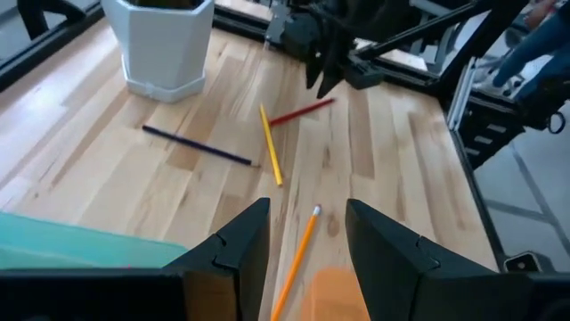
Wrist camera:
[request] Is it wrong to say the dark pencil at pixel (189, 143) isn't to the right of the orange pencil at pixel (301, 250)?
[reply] No.
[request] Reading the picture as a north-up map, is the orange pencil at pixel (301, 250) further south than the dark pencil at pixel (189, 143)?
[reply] Yes.
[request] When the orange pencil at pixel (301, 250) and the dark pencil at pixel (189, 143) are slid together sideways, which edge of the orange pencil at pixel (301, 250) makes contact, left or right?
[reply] Left.
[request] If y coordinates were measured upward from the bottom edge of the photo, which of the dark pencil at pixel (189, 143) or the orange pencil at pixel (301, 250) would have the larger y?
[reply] The dark pencil.
